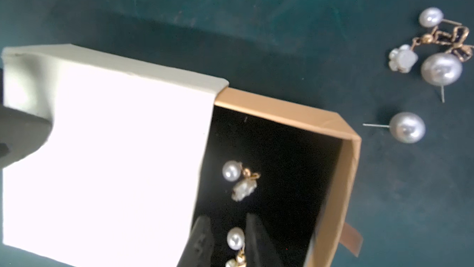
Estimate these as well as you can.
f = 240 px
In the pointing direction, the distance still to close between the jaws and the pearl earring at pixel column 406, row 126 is 0.07 meters.
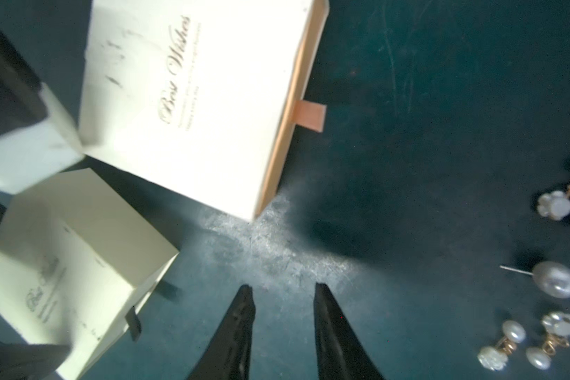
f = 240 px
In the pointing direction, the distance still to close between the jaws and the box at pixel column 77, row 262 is 0.02 meters.
